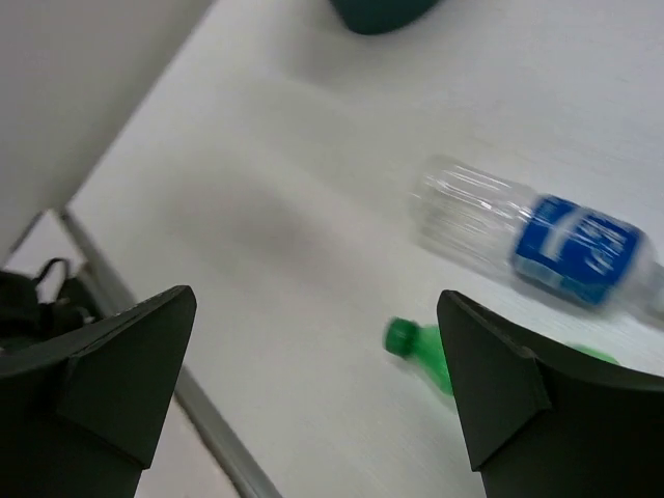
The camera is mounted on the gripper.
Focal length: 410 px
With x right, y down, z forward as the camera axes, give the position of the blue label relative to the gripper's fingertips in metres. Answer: (0.171, -0.021, 0.126)
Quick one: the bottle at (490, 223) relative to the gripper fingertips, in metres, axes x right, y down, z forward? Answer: (0.149, -0.045, 0.217)
